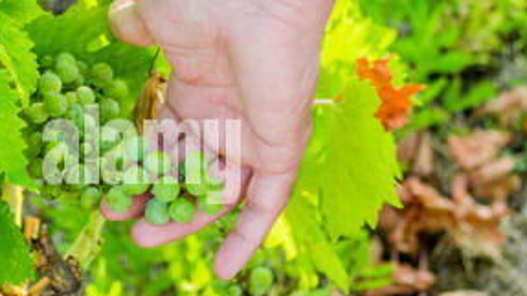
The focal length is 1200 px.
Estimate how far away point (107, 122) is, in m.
0.626
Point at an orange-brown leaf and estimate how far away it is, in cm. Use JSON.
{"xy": [388, 92], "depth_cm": 68.5}
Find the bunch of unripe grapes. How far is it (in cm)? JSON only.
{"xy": [109, 148], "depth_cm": 61.7}
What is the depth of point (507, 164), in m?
0.972
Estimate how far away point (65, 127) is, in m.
0.598
